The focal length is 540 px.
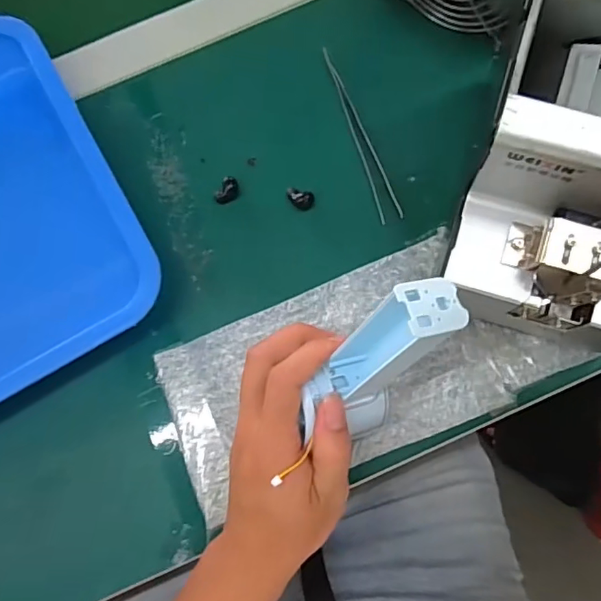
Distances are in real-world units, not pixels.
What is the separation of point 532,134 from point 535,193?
0.198 ft

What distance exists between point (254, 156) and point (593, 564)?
3.363ft

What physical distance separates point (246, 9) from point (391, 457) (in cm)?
36.5

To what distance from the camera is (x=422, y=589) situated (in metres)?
0.467

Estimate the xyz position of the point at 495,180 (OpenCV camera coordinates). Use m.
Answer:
(0.109, -0.067, 0.293)

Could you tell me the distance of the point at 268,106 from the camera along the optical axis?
1.398 feet

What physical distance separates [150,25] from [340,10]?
0.151 meters

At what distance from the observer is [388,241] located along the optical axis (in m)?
0.381

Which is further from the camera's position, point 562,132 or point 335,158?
point 335,158

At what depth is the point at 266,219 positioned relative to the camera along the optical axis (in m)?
0.399

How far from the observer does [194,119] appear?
418 mm

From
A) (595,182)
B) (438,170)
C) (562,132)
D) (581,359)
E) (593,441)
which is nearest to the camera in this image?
(562,132)

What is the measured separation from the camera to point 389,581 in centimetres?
47.1

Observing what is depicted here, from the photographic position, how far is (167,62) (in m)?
0.438

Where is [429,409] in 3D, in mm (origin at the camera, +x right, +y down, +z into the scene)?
(87, 73, 355)

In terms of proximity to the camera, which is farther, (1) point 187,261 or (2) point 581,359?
(1) point 187,261

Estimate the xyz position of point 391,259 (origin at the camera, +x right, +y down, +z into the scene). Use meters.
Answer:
(0.065, -0.029, 0.376)

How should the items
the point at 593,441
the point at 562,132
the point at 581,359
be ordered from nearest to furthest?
the point at 562,132, the point at 581,359, the point at 593,441

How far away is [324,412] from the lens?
11.21 inches

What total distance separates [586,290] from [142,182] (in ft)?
1.022

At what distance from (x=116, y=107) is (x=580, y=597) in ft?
3.695

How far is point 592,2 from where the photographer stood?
269 mm
